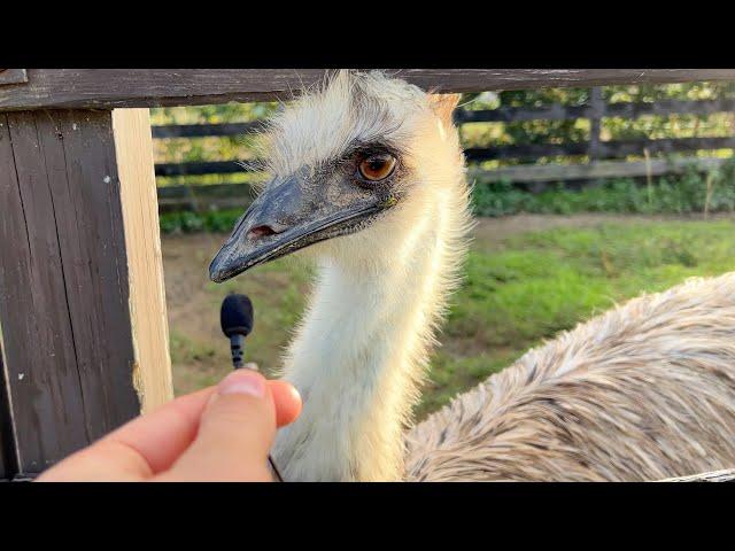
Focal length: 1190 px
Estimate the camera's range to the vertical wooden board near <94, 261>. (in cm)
The camera is separated from the vertical wooden board near <94, 261> by 89.4 cm.

